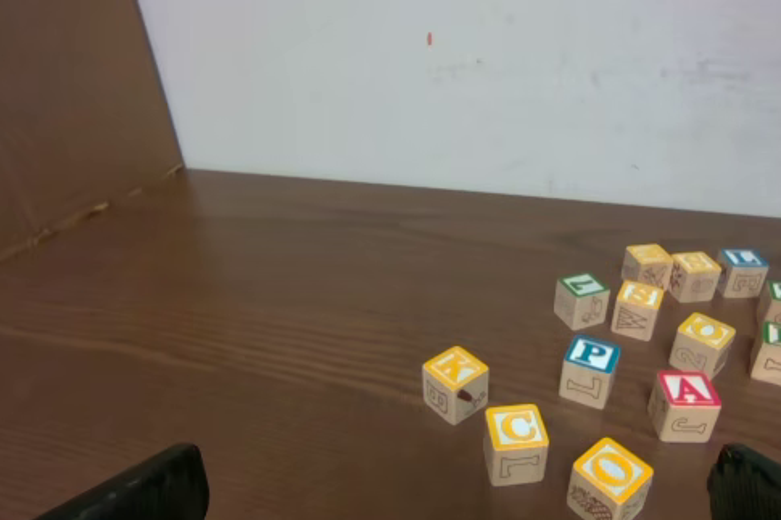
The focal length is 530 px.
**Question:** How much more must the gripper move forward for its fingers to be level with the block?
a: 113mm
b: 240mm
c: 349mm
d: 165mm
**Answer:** d

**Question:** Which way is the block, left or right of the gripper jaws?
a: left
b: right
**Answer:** b

